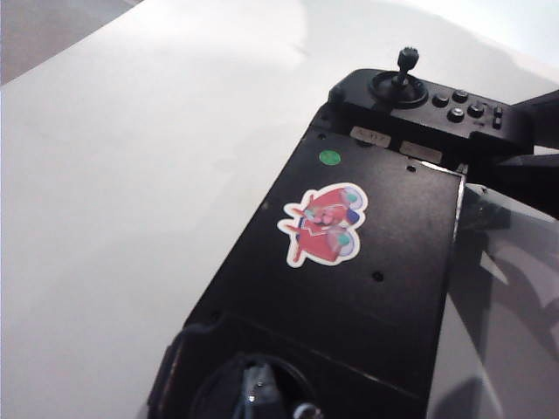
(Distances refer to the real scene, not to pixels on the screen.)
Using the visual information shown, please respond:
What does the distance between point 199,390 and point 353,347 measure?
0.164 ft

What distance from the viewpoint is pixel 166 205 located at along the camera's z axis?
0.185 m

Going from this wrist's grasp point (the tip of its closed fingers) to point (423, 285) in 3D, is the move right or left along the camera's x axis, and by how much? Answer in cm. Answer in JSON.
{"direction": "right", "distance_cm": 6.2}

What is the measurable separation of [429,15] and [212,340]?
0.375m

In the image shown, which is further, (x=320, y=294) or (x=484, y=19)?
(x=484, y=19)

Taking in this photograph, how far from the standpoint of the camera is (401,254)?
0.525ft

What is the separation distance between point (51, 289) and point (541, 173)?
213mm

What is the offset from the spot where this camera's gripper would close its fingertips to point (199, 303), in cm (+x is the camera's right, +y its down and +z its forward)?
(-1.9, -0.8, 3.4)

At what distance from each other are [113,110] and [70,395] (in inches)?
5.64

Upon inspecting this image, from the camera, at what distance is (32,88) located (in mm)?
212

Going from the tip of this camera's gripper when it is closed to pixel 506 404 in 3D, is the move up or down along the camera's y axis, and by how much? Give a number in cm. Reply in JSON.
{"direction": "down", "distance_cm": 4.2}

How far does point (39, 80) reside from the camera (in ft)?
0.709

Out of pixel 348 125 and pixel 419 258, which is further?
pixel 348 125

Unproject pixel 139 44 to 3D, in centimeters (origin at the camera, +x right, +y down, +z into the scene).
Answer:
(-9.4, -10.6, 25.4)

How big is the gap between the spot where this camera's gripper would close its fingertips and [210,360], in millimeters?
23

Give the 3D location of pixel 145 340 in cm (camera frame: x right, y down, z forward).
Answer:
(-5.3, 4.9, 14.8)

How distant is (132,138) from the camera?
0.205 m

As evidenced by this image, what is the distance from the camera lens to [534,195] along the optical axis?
0.190 meters

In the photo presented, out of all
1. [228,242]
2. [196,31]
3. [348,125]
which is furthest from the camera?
[196,31]

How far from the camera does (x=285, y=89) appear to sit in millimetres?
258

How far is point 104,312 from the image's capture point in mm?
151

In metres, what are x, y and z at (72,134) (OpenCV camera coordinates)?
(-0.107, -0.038, 0.198)

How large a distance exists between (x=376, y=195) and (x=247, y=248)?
0.067m

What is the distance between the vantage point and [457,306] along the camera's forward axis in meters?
0.187

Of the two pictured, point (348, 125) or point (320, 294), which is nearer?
point (320, 294)

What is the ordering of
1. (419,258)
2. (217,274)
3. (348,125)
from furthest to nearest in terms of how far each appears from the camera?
(348,125)
(419,258)
(217,274)

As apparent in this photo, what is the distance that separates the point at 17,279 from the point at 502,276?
0.220m
